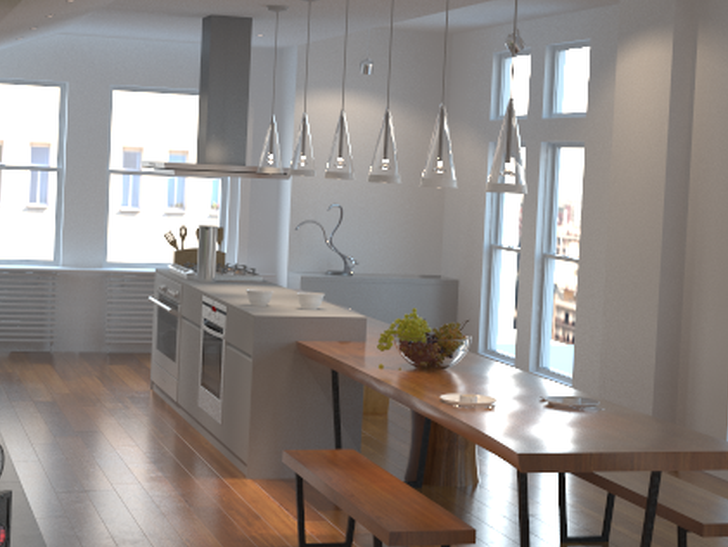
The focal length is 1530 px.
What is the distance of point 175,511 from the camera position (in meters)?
7.01

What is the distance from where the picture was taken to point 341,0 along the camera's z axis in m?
8.57

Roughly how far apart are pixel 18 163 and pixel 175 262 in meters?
2.46

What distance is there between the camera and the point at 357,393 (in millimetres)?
7929

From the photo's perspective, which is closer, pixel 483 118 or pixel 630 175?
pixel 630 175

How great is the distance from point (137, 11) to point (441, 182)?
4.11 metres

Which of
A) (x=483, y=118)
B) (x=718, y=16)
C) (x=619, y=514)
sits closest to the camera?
(x=619, y=514)

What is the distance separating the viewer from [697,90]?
874cm

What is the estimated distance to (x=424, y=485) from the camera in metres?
7.85

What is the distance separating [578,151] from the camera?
413 inches

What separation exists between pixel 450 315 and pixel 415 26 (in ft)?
7.55

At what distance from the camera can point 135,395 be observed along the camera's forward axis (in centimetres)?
1027

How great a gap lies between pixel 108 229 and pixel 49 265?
552mm

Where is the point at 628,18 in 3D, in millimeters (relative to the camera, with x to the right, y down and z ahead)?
(1608, -1551, 9297)

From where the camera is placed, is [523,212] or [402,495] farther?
[523,212]

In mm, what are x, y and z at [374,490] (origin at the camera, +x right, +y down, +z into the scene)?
(39, 821, 5837)

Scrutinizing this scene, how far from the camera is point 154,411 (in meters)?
9.69

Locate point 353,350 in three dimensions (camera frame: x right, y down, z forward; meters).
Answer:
(-0.05, 0.38, 7.53)

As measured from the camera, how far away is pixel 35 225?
12253mm

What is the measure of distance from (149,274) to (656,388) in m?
4.98

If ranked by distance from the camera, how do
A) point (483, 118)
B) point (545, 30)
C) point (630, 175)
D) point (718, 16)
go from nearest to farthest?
1. point (718, 16)
2. point (630, 175)
3. point (545, 30)
4. point (483, 118)

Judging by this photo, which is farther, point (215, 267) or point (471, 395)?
point (215, 267)

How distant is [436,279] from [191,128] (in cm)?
239
